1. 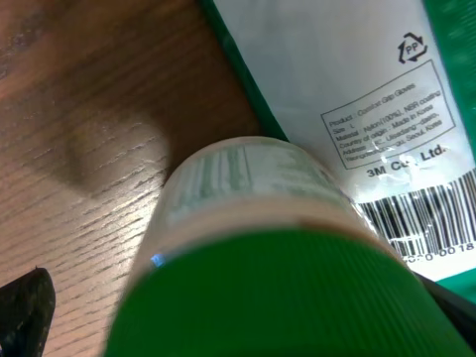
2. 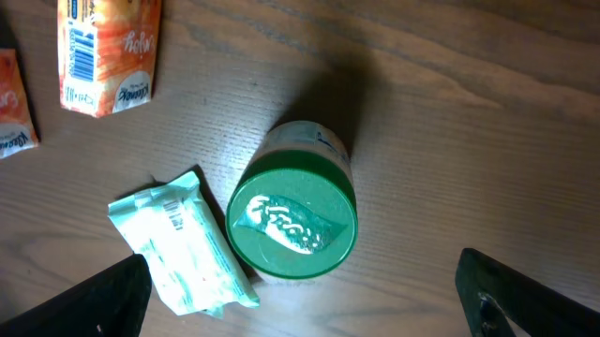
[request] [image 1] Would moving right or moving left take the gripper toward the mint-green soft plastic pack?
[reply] right
